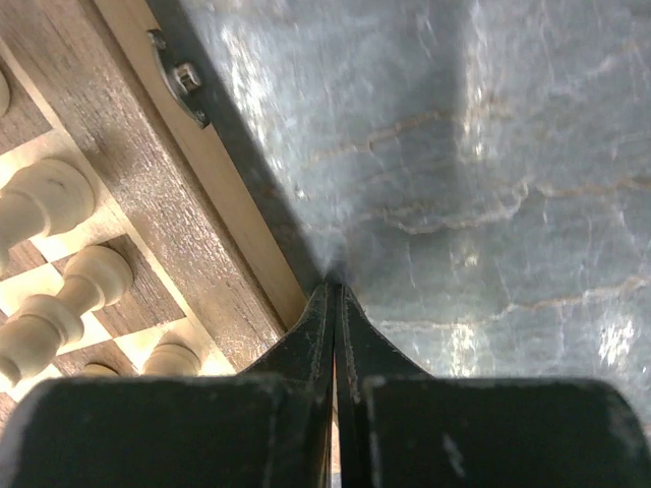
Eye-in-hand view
* **camera proximity the spot at pixel <555, 178> vs the spot at pixel <488, 319>:** The spot at pixel <555, 178>.
* **viewer distance to the spot at pixel <526, 101>:** 4.4 inches.
* **the spot at pixel <103, 32> z distance from camera:** 4.0 inches.
